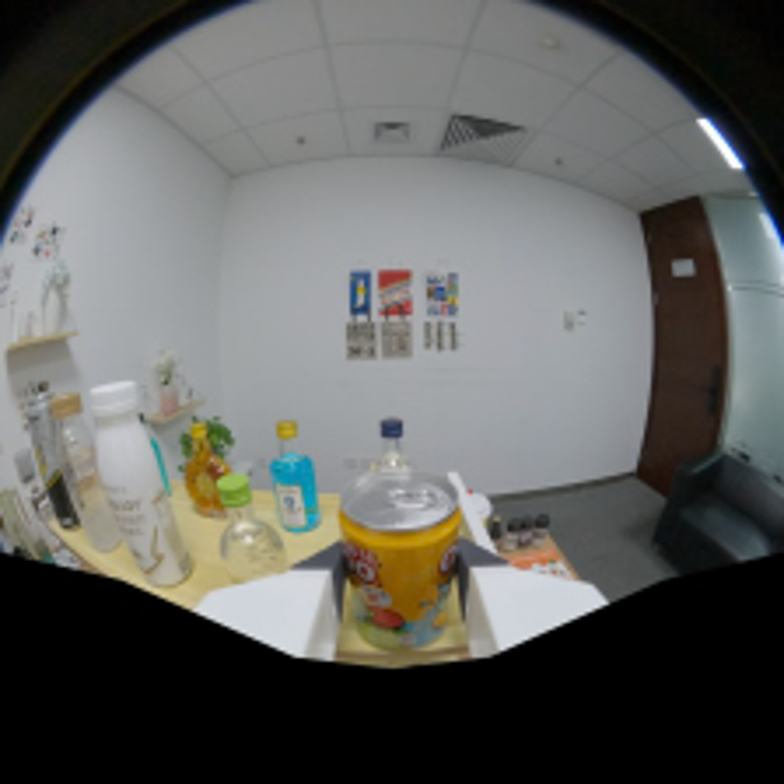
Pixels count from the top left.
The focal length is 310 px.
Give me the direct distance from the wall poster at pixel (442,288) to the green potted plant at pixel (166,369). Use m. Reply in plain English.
Between the wall poster at pixel (442,288) and the green potted plant at pixel (166,369), the distance is 1.665 metres.
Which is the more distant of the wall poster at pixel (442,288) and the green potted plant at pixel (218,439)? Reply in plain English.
Of the wall poster at pixel (442,288) and the green potted plant at pixel (218,439), the more distant from the viewpoint is the wall poster.
